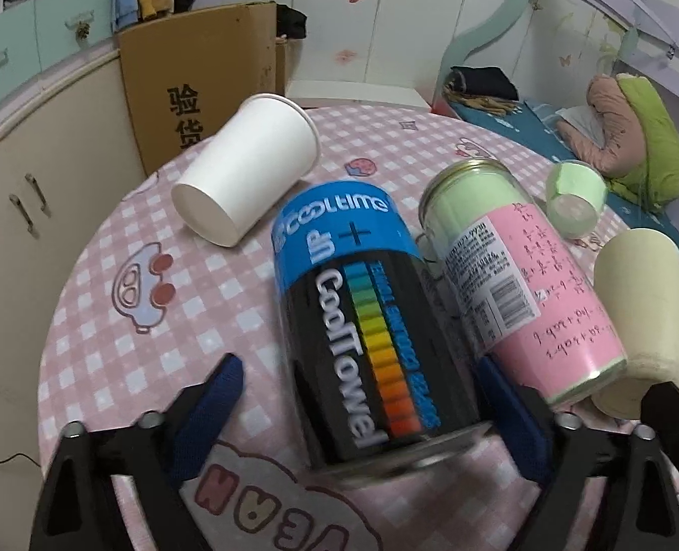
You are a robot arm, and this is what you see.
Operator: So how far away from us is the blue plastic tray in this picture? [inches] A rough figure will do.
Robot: not in frame
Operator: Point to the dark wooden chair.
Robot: not visible
